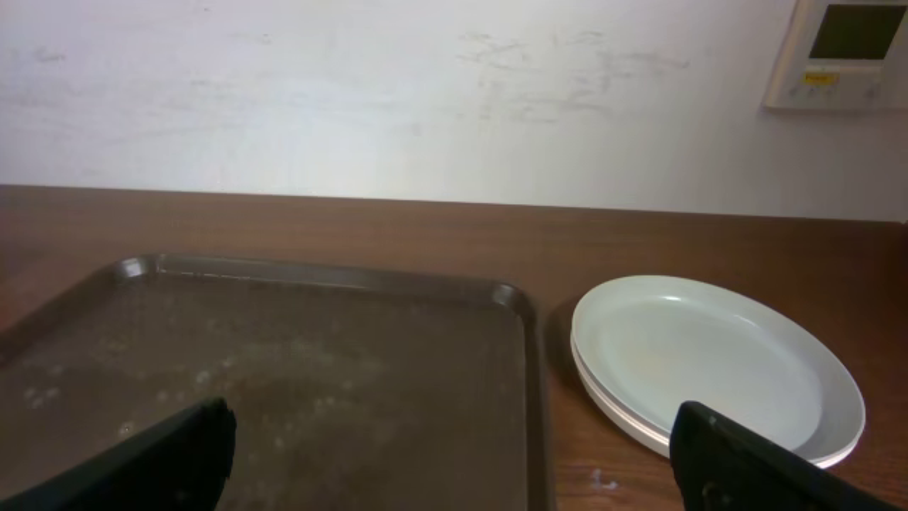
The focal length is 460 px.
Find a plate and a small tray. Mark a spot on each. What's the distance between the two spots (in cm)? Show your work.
Plate: pixel (676, 341), depth ≈ 36.4 cm
Small tray: pixel (371, 366), depth ≈ 34.4 cm
Gap in the image plane ≈ 23.9 cm
Depth gap = 36.4 - 34.4 = 2.0 cm
Total distance = √(gap in the image plane² + depth gap²) = √(23.9² + 2.0²) = 24.0 cm
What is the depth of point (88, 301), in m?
0.404
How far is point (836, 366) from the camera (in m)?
0.316
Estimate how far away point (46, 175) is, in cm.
64.4
